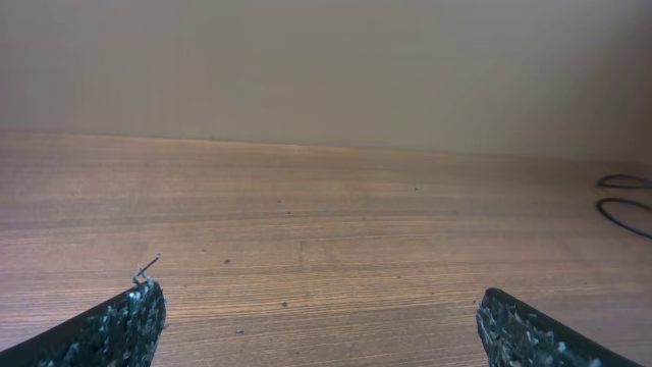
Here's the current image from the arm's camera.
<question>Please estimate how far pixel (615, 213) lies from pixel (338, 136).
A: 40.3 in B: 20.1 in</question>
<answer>B</answer>
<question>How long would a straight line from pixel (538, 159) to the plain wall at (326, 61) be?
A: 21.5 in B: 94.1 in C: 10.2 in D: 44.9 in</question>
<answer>A</answer>
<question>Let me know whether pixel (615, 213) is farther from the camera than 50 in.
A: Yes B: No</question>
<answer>B</answer>
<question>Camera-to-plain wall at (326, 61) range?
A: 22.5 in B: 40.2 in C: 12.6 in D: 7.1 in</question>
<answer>A</answer>
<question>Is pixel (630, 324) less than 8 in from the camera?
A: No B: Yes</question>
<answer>A</answer>
